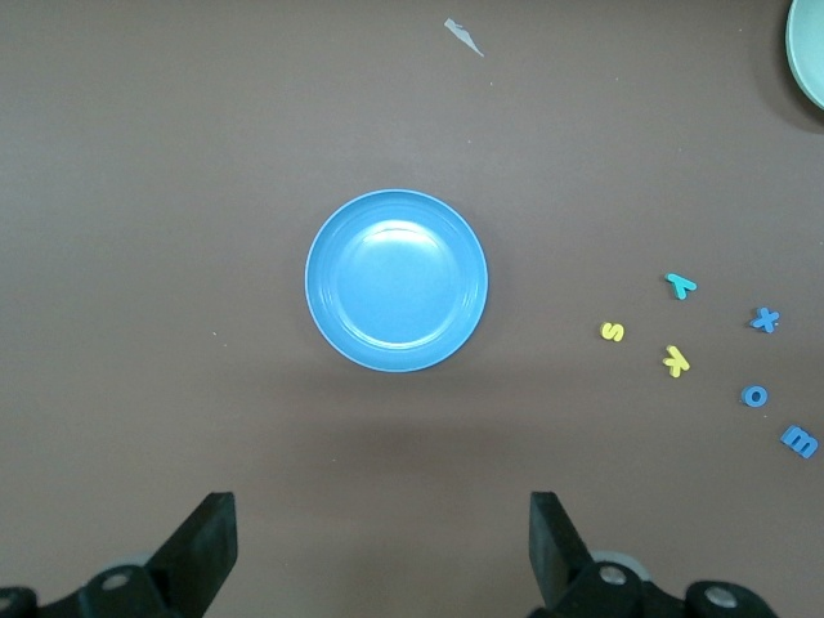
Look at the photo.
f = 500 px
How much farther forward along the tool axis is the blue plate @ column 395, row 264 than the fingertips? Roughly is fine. 40 cm
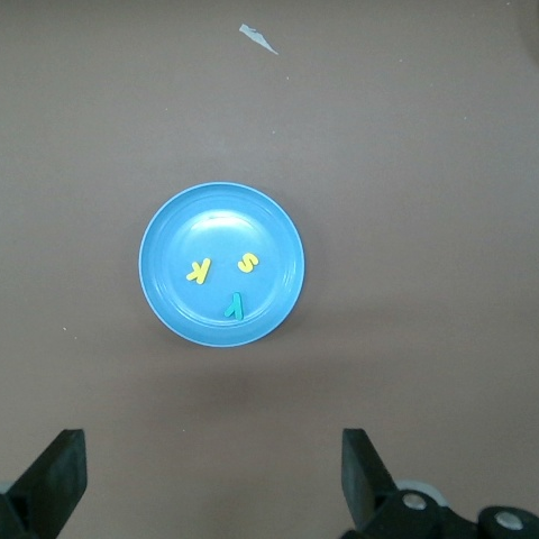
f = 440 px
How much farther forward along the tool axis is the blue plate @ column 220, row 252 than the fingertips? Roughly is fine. 38 cm
